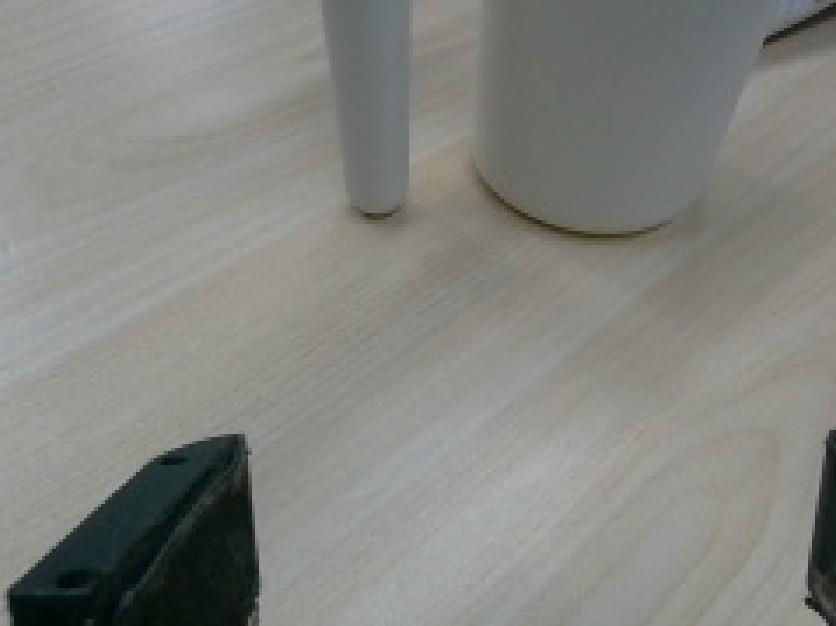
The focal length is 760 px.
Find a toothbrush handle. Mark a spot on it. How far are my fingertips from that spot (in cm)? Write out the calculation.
Where the fingertips would meet: at (544, 463), depth ~ 11.2 cm
Toothbrush handle: at (365, 96), depth ~ 18.0 cm
Ahead = object depth - fingertip depth = 18.0 - 11.2 = 6.8 cm
Right of the fingertips ~ -3.6 cm
Down from the fingertips ~ -8.3 cm
Straight-line distance = sqrt(ahead**2 + right**2 + down**2) = sqrt(6.8**2 + (-3.6)**2 + (-8.3)**2) = 11.3 cm
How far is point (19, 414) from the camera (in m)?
0.163
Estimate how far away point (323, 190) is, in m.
0.219
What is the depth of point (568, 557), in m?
0.153
